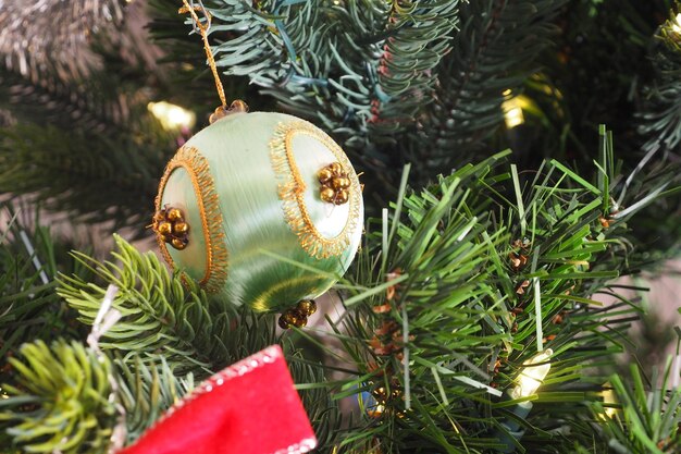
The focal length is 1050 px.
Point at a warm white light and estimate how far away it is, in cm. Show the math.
Position in the image: (532, 375)
Edges: (517, 397), (549, 348)
Size in the image = √((549 − 517)² + (397 − 348)²) = 59 px
True size ≈ 2.1 cm
Distance from the camera = focal length × true size / size in the image = 1050 × 2.1 / 59 = 37.4 cm
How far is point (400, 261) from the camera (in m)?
0.328
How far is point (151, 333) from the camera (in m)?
0.362
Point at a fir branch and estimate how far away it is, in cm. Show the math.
Position in the image: (166, 314)
Edges: (62, 277), (258, 351)
Size in the image = √((258 − 62)² + (351 − 277)²) = 210 px
True size ≈ 7.3 cm
Distance from the camera = focal length × true size / size in the image = 1050 × 7.3 / 210 = 36.5 cm
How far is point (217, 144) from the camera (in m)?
0.362
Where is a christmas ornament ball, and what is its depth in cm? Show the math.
Position in the image: (260, 210)
Edges: (160, 193), (360, 228)
Size in the image = √((360 − 160)² + (228 − 193)²) = 203 px
True size ≈ 7.0 cm
Distance from the camera = focal length × true size / size in the image = 1050 × 7.0 / 203 = 36.2 cm
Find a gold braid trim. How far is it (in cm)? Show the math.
Position in the image: (206, 213)
Edges: (185, 147), (219, 290)
Size in the image = √((219 − 185)² + (290 − 147)²) = 147 px
True size ≈ 5.0 cm
Distance from the camera = focal length × true size / size in the image = 1050 × 5.0 / 147 = 35.7 cm
